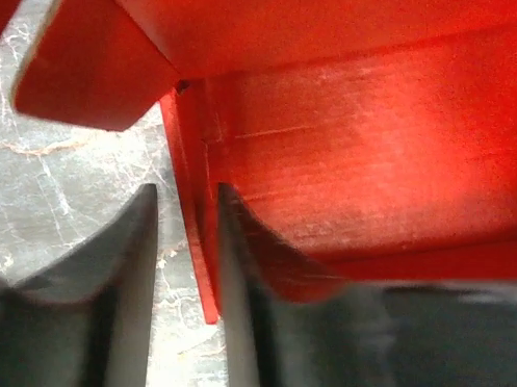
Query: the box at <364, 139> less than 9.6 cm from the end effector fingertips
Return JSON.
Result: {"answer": true}
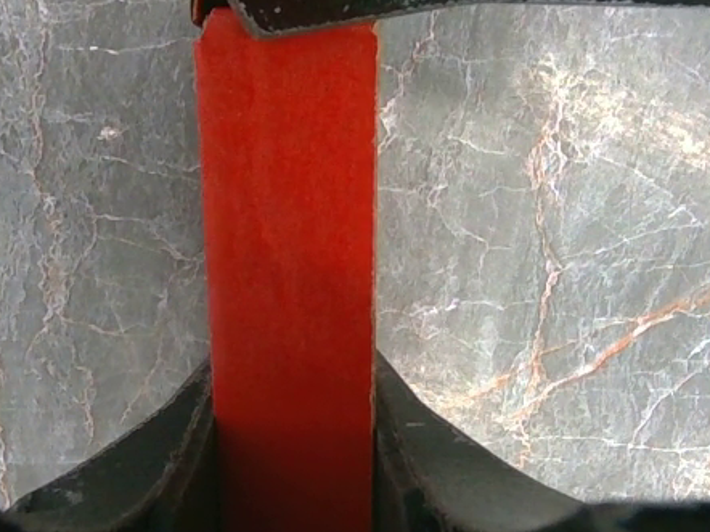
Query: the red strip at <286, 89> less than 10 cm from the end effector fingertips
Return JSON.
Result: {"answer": true}
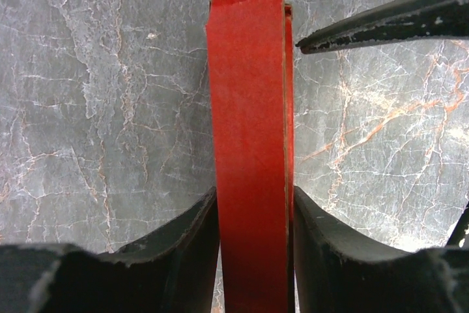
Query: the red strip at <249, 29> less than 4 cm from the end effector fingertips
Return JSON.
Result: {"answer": false}
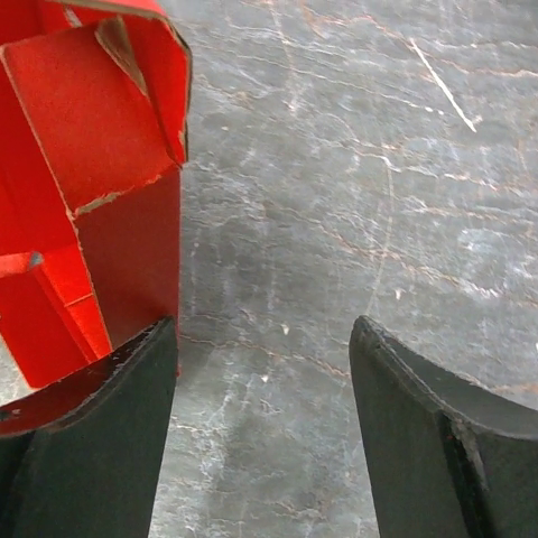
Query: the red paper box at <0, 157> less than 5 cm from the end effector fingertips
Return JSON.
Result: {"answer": false}
